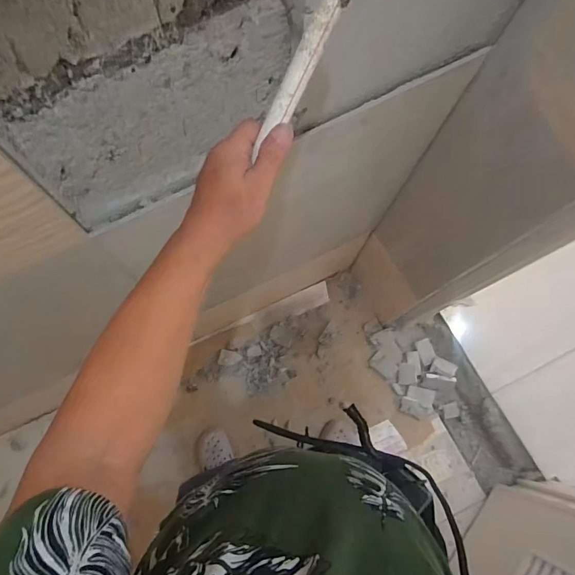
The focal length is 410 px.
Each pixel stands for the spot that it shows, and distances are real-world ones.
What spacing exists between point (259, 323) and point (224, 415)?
341 mm

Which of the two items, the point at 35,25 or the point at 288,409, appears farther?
the point at 288,409

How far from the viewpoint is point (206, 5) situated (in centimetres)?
40.3

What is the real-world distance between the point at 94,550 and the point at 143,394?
128 mm

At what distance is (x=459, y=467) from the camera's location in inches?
54.12

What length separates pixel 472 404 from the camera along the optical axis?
1402mm

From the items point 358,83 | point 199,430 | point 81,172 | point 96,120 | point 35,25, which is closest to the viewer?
point 35,25

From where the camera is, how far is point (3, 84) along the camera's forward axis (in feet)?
1.13

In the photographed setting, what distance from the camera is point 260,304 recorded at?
1.43m

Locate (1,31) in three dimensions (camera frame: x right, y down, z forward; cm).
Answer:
(-21.4, -18.8, 31.3)

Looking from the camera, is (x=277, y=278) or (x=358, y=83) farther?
(x=277, y=278)

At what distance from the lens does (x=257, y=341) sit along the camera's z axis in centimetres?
141.5

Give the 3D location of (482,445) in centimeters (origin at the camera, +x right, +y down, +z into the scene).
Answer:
(64.9, 53.9, 139.9)

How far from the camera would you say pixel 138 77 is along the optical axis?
0.41 meters

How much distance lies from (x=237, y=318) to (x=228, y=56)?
101.4 cm

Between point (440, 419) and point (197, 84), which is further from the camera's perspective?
point (440, 419)

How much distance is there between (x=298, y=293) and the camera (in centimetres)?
147.9

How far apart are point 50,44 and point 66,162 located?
0.14 metres

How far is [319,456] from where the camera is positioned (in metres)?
0.41

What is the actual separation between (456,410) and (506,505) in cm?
31.2

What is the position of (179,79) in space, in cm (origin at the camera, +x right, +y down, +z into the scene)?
(-11.3, -20.8, 44.1)

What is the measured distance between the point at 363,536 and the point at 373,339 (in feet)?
3.86

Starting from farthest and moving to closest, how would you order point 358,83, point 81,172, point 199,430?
point 199,430 → point 358,83 → point 81,172
